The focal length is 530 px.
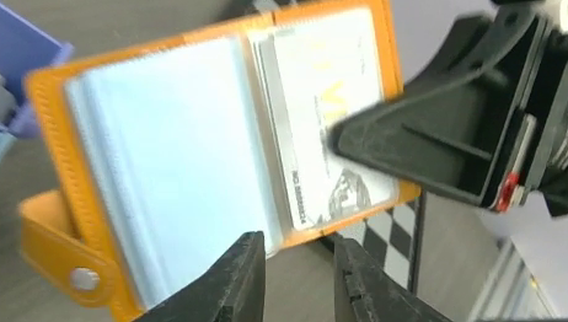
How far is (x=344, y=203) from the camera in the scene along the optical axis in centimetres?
24.6

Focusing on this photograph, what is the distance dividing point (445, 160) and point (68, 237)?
0.173m

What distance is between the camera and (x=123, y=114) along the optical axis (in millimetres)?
192

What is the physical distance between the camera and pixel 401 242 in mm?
566

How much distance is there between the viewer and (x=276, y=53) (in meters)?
0.221

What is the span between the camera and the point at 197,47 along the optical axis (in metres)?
0.204

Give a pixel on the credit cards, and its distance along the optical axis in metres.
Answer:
(314, 79), 0.231 metres

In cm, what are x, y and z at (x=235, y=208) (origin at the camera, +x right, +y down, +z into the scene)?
(-2.0, 2.0, 22.1)

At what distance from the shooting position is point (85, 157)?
19.4 cm

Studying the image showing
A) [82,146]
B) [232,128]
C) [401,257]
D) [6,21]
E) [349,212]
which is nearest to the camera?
[82,146]

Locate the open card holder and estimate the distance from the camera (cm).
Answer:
(191, 146), 20.9 cm

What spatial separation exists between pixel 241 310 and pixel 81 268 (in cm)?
12.9

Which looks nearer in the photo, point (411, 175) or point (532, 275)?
point (411, 175)

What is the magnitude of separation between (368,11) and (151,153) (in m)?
0.114

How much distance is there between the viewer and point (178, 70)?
201 millimetres

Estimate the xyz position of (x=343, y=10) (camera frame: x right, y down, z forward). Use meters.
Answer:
(0.026, -0.065, 0.232)

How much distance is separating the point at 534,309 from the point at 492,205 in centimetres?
60.2

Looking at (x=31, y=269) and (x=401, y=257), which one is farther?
(x=401, y=257)

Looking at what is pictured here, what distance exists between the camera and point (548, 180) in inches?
11.03
